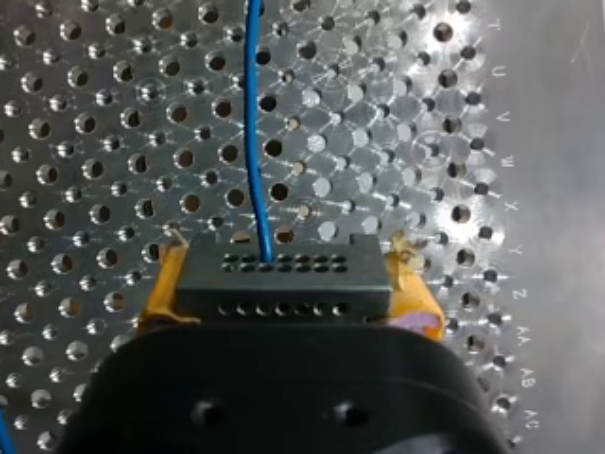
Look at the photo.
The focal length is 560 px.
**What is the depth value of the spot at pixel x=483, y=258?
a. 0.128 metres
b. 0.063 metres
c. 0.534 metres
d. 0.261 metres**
d

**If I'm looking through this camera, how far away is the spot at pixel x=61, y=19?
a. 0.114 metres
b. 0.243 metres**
b

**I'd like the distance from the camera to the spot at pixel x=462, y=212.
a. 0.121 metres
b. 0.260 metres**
b

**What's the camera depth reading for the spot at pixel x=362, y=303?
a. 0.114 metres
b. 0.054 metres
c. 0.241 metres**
a

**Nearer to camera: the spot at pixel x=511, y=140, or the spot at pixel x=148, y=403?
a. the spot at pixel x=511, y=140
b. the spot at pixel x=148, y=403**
b

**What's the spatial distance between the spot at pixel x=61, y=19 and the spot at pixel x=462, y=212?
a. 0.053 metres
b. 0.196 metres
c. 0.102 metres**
b

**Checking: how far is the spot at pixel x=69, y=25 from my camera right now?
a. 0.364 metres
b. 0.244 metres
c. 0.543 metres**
b

